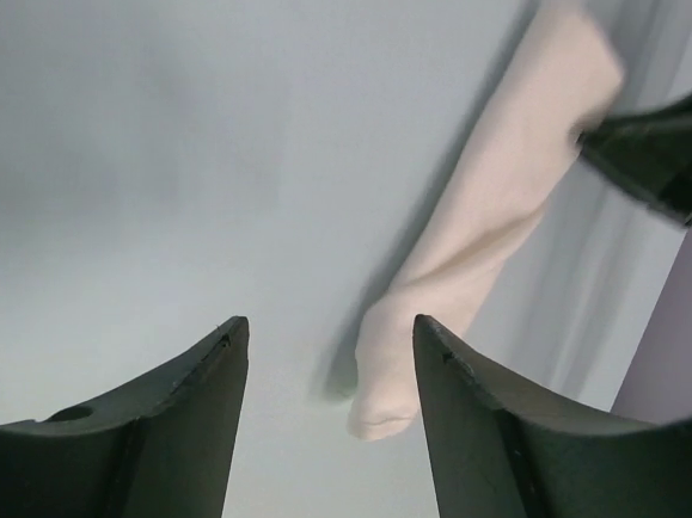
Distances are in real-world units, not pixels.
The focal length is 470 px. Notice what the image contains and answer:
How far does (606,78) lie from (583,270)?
222 millimetres

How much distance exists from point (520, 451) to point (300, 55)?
0.499ft

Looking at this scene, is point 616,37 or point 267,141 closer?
point 267,141

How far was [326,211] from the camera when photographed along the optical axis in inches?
8.20

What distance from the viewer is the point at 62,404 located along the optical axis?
164mm

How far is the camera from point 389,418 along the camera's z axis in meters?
0.25

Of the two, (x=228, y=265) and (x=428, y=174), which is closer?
(x=228, y=265)

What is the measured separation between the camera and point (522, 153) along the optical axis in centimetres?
25.5

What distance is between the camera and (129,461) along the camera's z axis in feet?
0.21

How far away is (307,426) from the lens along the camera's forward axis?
0.862 ft

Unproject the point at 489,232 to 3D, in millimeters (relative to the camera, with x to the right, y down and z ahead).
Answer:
(79, -15, 259)

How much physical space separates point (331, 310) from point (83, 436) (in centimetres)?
18.7

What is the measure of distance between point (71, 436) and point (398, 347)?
202mm

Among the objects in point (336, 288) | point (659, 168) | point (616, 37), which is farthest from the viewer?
point (616, 37)

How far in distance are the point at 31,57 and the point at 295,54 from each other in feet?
0.27

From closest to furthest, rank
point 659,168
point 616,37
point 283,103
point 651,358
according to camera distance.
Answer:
point 283,103 < point 659,168 < point 616,37 < point 651,358

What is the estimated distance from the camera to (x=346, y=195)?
0.693 ft

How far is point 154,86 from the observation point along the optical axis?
14.4 cm

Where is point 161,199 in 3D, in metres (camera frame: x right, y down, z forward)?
(-0.064, -0.021, 0.159)

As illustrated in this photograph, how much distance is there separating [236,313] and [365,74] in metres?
0.11

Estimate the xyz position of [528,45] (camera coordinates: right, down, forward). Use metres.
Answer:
(0.093, -0.109, 0.240)

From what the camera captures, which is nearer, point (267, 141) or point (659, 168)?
point (267, 141)

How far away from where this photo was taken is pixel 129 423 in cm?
6.5
